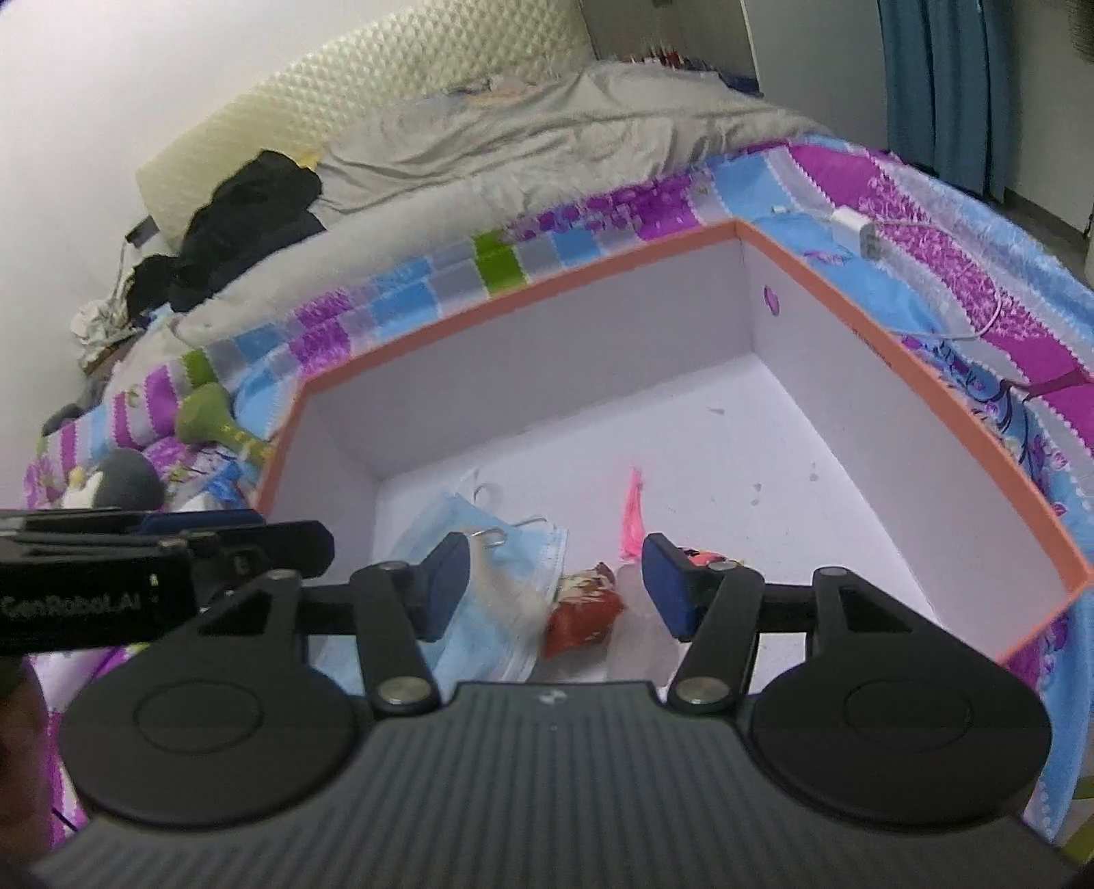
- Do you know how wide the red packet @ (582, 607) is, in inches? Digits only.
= 1.5
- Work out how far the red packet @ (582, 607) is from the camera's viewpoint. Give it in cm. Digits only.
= 23.8
